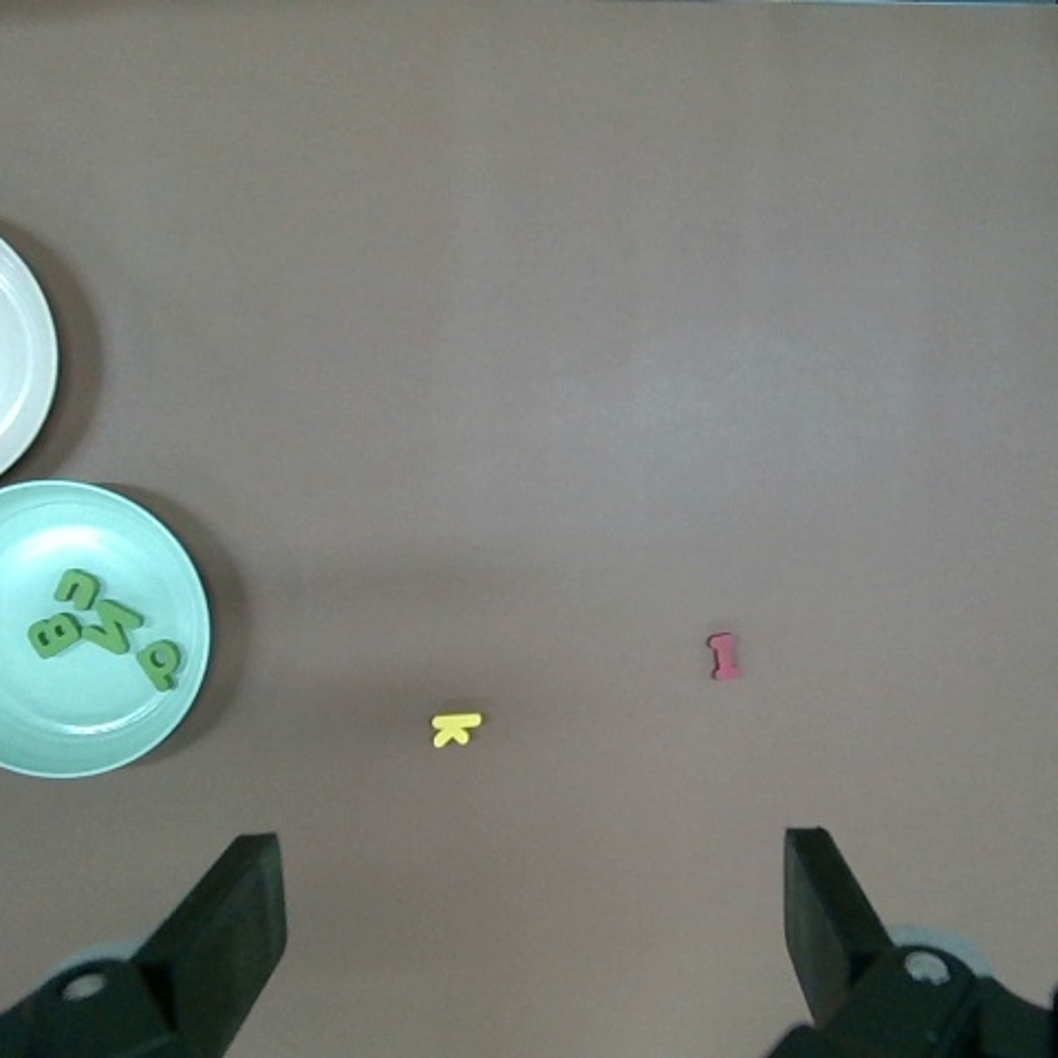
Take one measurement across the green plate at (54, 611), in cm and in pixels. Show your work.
Physical size: about 19.9 cm
Opposite edges: (56, 481), (56, 776)
Size in pixels = 776 - 481 = 295 px
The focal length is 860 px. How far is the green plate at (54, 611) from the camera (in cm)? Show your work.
Depth = focal length * physical size / size in pixels = 860 * 19.9 / 295 = 58.0 cm
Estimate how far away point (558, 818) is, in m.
0.61
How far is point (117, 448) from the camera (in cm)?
57.9
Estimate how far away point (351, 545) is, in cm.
59.1
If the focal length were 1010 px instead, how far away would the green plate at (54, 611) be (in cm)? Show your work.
Depth = focal length * physical size / size in pixels = 1010 * 19.9 / 295 = 68.1 cm
